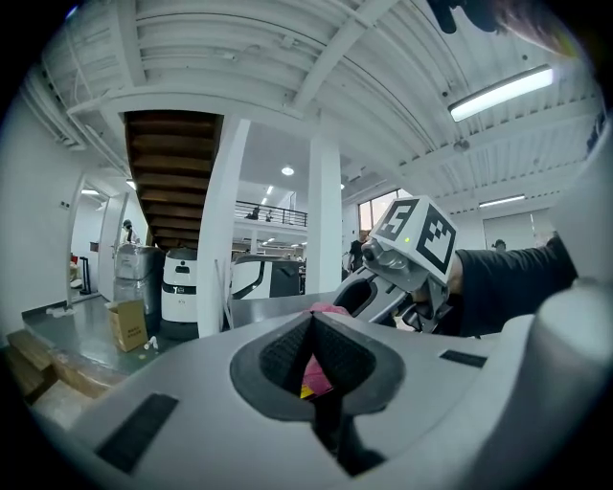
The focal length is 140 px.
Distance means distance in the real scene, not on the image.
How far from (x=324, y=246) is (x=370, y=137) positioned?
5.583 ft

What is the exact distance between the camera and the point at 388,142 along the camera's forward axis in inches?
65.40

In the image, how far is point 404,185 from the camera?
2330 millimetres

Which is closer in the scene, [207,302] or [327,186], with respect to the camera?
[207,302]

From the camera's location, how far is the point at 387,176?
211.6 centimetres

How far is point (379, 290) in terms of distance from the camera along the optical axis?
143 mm

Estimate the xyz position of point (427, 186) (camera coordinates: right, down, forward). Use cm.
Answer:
(257.5, -121.2, 252.5)

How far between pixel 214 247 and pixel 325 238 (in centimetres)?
91.3

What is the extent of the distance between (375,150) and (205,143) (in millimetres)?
2263

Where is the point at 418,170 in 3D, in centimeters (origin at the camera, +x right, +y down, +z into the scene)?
(176.9, -115.7, 189.4)

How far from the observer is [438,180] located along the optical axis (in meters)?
2.26

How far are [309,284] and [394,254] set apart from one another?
1.15 meters

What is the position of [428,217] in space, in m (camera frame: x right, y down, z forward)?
(0.109, -0.022, 0.110)

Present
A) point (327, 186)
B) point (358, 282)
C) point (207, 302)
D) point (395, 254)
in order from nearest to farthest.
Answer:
point (395, 254) → point (358, 282) → point (207, 302) → point (327, 186)

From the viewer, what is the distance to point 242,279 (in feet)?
4.24

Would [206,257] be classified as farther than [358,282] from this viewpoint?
Yes

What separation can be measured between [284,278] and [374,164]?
1964mm

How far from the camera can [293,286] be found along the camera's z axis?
57.31 inches

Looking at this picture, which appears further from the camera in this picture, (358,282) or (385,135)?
(385,135)

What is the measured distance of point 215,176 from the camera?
3.285 ft

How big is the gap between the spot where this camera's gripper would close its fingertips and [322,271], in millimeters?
1011

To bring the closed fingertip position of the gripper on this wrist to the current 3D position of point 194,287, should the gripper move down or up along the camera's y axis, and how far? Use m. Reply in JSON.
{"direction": "down", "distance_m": 0.476}

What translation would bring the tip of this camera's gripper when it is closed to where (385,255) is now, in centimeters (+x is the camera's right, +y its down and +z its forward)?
(7.6, -3.8, 3.9)

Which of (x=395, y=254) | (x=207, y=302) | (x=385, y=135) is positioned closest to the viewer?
(x=395, y=254)

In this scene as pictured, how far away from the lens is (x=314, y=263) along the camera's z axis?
1.18 meters

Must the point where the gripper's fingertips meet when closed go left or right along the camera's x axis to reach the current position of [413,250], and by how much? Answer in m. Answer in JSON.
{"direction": "right", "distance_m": 0.080}

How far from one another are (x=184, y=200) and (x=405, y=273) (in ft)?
8.57
